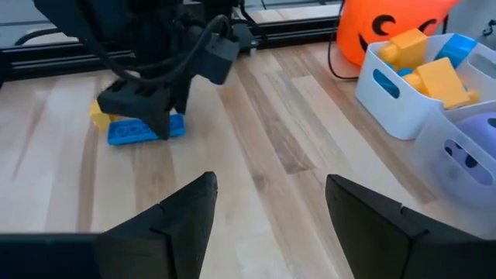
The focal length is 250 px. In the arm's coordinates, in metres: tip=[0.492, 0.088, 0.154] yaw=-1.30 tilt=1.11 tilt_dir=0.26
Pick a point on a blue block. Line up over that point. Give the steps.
Blue block: pixel (460, 45)
Spot straight below the gripper: below the image
Error right in the image ≈ 0.295 m
Error up in the image ≈ 0.285 m
Image right, in the arm's axes = (cos(yaw), sin(yaw)) = (cos(-1.30), sin(-1.30)) = (0.267, -0.964)
Image up, in the arm's axes = (-sin(yaw), cos(yaw)) = (0.964, 0.267)
Move = error right · image right + error up · image up = 0.295 · (0.267, -0.964) + 0.285 · (0.964, 0.267) = (0.354, -0.208) m
Target = tip + move = (0.492, 0.088) + (0.354, -0.208) = (0.846, -0.120) m
Length of the move = √(0.354² + (-0.208)²) = 0.411 m
Already lined up (within 0.02 m)? 0.411 ≥ 0.02, so no
